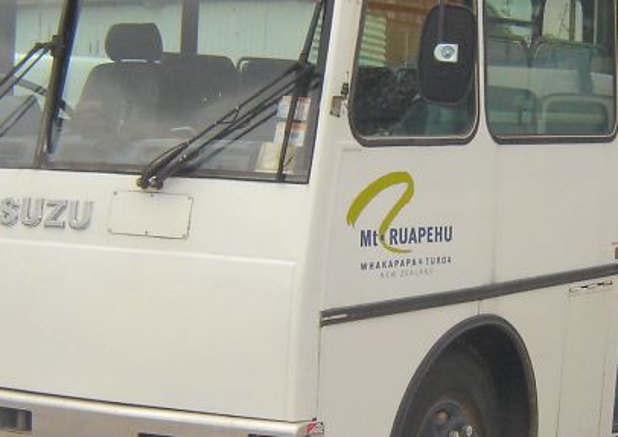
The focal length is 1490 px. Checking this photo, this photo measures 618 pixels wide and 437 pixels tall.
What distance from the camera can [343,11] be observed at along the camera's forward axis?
5268mm

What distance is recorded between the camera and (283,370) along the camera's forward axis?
502 centimetres

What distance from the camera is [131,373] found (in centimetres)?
525

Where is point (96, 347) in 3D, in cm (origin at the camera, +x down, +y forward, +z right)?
(46, 532, -76)

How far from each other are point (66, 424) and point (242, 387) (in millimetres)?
709

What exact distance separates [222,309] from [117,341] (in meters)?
0.44

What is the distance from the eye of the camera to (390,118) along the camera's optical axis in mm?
5507

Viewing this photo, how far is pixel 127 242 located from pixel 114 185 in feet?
0.74

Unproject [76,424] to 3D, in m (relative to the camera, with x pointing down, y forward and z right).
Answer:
(0.73, 5.32, -0.82)

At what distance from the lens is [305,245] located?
16.5 ft

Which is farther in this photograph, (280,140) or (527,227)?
(527,227)

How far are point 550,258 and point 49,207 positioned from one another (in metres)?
2.33

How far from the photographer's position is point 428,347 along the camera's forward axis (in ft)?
18.8

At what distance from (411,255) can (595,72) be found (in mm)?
1885

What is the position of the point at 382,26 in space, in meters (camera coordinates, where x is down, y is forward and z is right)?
(-0.71, 5.47, 0.27)

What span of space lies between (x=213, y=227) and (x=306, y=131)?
18.3 inches

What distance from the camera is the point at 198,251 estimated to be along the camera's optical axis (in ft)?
16.9

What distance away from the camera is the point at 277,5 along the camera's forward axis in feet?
18.0

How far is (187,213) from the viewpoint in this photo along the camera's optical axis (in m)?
5.21

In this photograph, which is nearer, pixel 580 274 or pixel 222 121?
pixel 222 121
